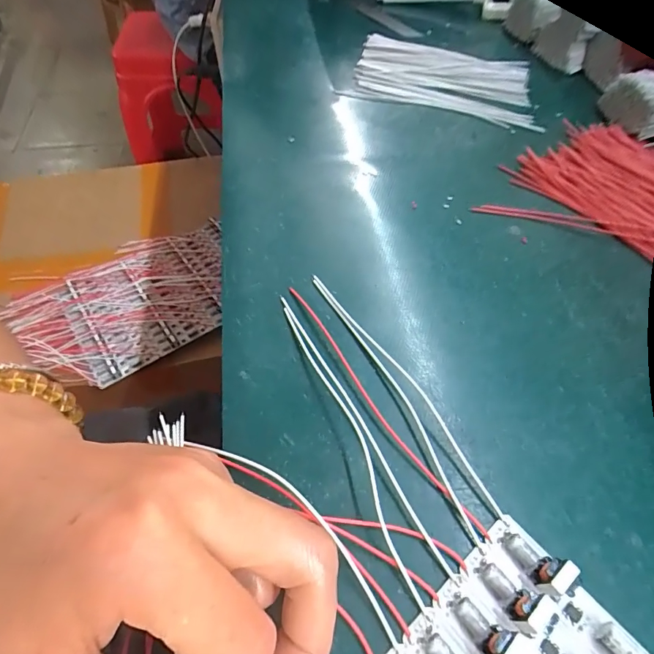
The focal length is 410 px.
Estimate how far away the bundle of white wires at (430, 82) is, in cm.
36.4
